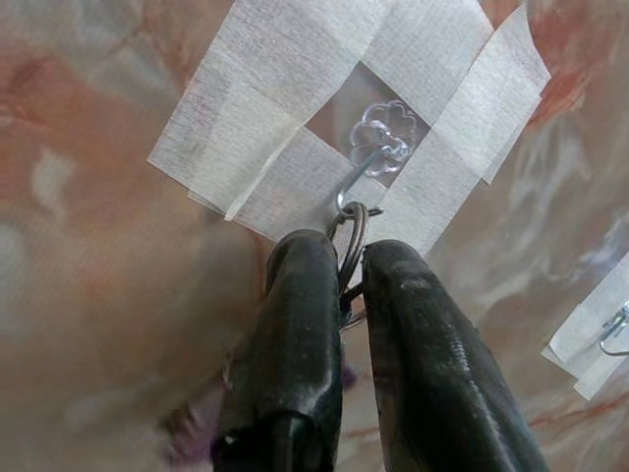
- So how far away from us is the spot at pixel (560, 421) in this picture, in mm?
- About 280 millimeters.
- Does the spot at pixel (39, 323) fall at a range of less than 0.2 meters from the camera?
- Yes.
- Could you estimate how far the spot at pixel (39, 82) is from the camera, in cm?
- About 8.7 centimeters.
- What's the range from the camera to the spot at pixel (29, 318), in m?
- About 0.108 meters.
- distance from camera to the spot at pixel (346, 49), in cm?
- About 10.8 centimeters.
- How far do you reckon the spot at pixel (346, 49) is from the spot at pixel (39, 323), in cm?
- About 11.3 centimeters.
